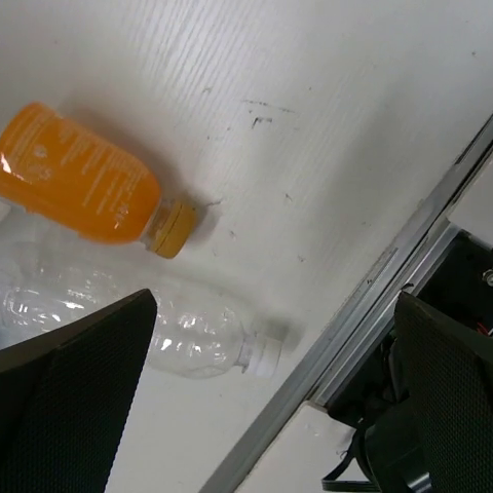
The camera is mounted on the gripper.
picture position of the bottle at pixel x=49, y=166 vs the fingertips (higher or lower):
higher
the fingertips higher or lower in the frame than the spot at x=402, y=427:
higher
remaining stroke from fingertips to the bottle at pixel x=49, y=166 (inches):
3.7
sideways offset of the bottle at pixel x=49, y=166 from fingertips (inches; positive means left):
5.1
